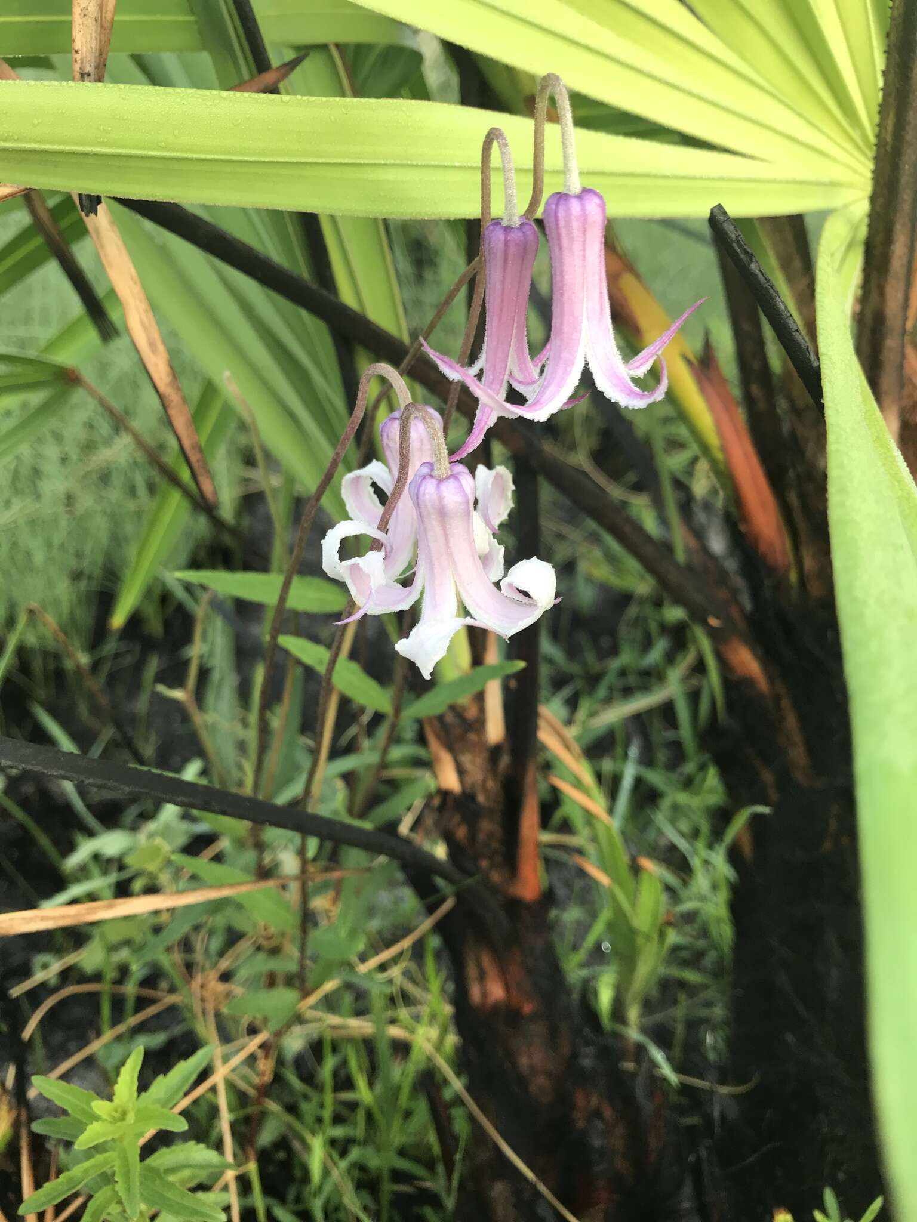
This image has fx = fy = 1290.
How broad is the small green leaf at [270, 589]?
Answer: Roughly 0.7 centimeters
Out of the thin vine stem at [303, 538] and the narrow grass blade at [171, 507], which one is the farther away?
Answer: The narrow grass blade
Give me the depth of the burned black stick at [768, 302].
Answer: Roughly 21.2 centimeters
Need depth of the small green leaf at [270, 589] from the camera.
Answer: Roughly 28.4 centimeters
